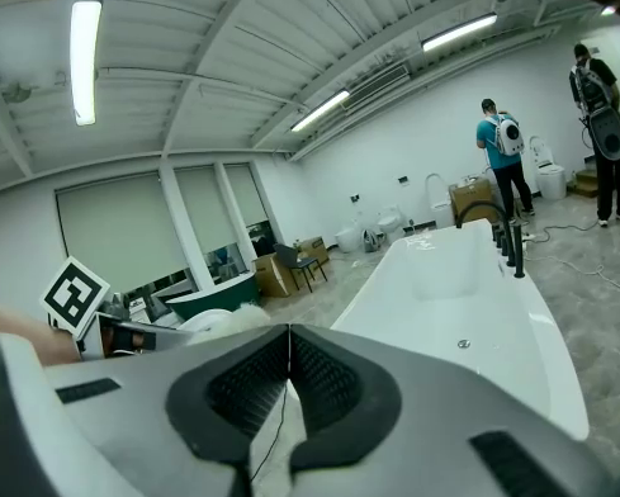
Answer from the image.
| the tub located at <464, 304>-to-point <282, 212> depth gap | 262 centimeters. |
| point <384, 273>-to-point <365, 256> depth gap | 209 centimeters. |
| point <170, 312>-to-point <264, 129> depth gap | 57 centimeters. |
